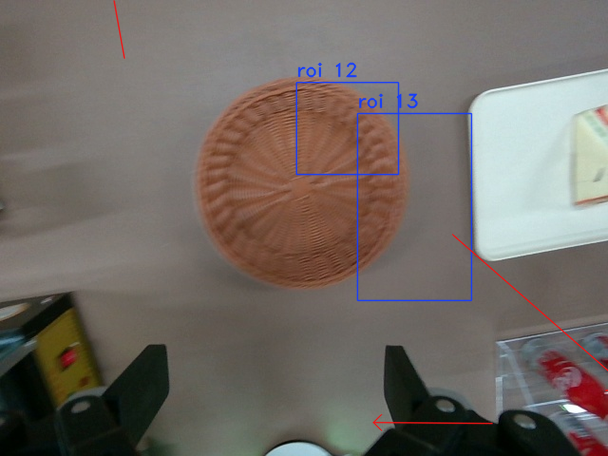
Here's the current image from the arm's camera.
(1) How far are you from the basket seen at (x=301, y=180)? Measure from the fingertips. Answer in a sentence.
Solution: The fingertips are 40.6 cm from the basket seen at (x=301, y=180).
